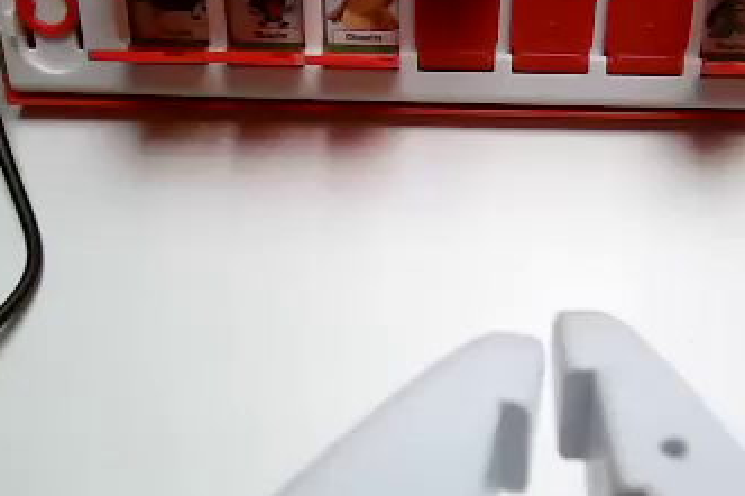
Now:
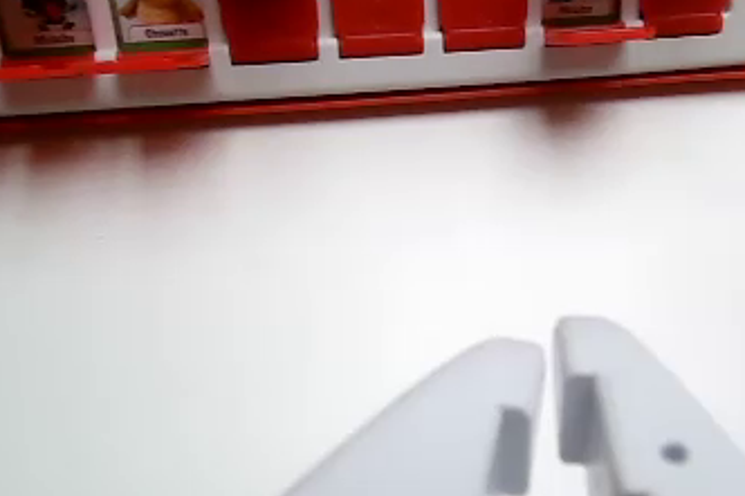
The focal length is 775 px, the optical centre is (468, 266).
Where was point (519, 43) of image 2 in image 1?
[677, 72]
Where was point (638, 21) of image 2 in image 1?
out of view
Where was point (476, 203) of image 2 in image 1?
[621, 212]
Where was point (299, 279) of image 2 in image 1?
[456, 263]
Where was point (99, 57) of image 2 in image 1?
[307, 53]
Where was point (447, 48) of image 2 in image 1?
[610, 70]
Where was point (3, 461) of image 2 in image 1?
[195, 388]
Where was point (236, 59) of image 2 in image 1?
[422, 65]
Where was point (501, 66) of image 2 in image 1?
[659, 91]
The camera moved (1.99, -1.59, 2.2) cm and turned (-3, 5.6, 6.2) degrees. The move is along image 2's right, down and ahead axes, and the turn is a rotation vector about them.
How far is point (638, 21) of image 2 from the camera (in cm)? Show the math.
Same point in image 1: out of view, so can't triangulate
Depth: about 24.3 cm
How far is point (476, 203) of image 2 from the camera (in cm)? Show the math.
Same point in image 1: (621, 212)
Lens distortion: small
Without the rotation = (621, 212) rotated by (3, -5.6, -6.2) degrees = (535, 160)
Parallax in x = 535 - 476 = 59 px
Pixels from centre = 535 - 468 = 67 px
Depth = (focal length * move right - pixels from centre * move ahead) / parallax = (775 * 1.99 - 67 * 2.2) / 59 = (1542.25 - 147.4) / 59 = 1394.85 / 59 = 23.6 cm
